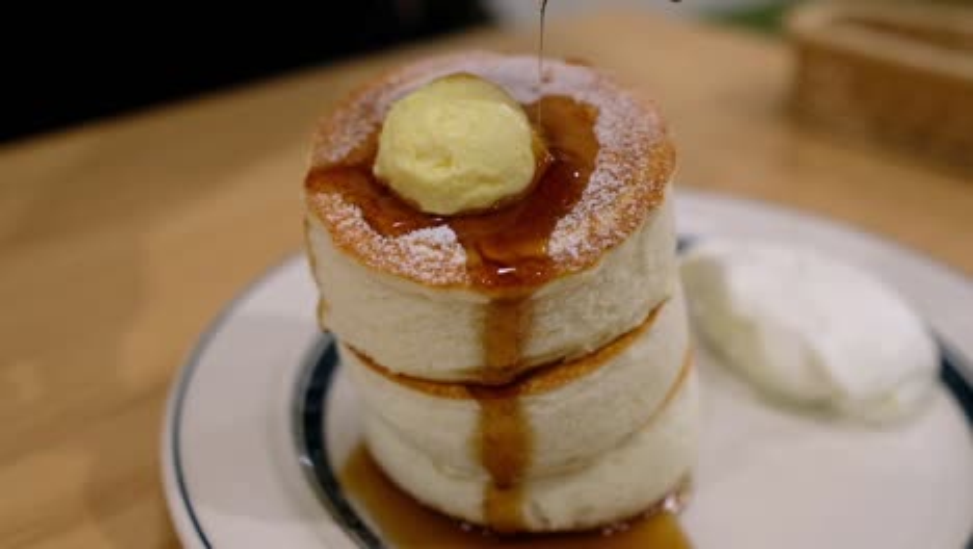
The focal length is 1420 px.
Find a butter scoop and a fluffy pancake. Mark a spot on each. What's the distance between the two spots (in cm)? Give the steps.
Butter scoop: pixel (456, 146), depth: about 39.9 cm
Fluffy pancake: pixel (439, 265), depth: about 38.9 cm
Difference across the image: about 3.4 cm
Depth difference = 39.9 - 38.9 = 1.0 cm
Total distance = sqrt(difference across the image^2 + depth difference^2) = sqrt(3.4^2 + 1.0^2) = 3.5 cm
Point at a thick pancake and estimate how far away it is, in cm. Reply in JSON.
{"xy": [541, 400], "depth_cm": 41.1}
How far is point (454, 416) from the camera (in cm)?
41.5
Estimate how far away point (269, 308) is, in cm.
52.3
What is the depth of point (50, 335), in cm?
53.9
